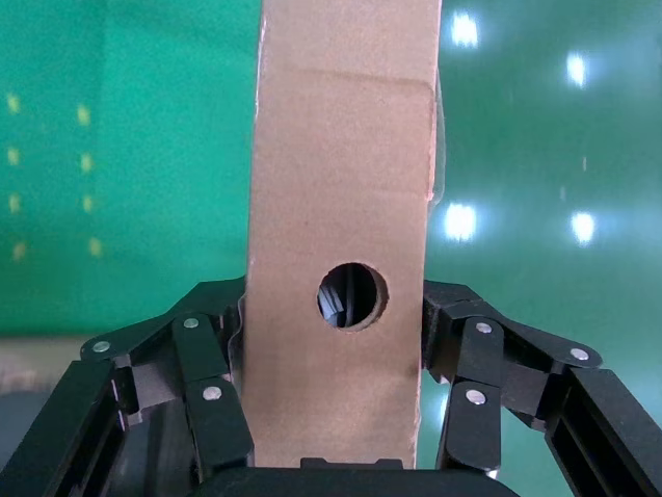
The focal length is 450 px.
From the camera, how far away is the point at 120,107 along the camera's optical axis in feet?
1.787

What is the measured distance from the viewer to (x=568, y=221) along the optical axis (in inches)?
33.74

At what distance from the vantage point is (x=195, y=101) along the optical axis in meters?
0.585

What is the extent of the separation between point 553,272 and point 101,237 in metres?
0.743

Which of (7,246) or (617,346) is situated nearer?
(7,246)

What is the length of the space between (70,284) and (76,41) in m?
0.293

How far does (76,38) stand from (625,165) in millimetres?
970

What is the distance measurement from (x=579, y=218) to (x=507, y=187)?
0.172 m

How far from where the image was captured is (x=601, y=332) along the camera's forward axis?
873 millimetres

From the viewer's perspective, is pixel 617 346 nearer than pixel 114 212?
No

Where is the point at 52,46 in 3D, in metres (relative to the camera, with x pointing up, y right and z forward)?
(0.240, -0.330, 0.515)

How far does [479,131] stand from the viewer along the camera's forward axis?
2.598 feet

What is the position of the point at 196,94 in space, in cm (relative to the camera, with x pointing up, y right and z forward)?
(20.3, -17.7, 58.6)

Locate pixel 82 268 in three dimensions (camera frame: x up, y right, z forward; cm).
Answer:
(-2.4, -29.3, 51.4)

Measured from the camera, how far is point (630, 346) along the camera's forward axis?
2.956ft

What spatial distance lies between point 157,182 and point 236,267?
147mm

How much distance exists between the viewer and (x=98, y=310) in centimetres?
51.6

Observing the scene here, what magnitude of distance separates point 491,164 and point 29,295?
715 millimetres

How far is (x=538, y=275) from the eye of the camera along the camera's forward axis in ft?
2.698

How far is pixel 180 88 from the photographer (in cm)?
57.7
